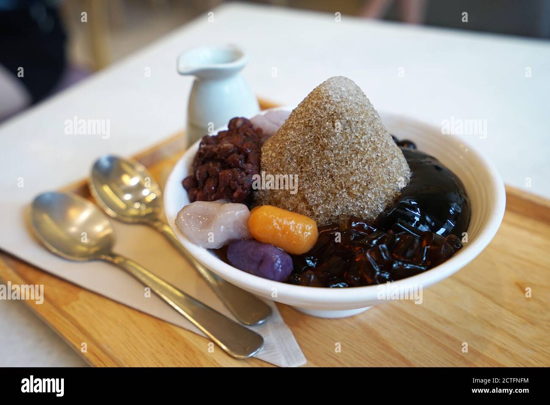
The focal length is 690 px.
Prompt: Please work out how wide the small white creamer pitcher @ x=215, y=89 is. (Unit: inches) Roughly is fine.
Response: 2 in

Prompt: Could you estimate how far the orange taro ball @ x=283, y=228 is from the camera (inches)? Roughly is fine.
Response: 13 in

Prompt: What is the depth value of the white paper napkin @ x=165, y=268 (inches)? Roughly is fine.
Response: 15 in

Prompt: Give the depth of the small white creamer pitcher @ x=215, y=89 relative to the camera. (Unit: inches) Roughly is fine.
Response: 17 in

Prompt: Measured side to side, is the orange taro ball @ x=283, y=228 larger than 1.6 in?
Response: no

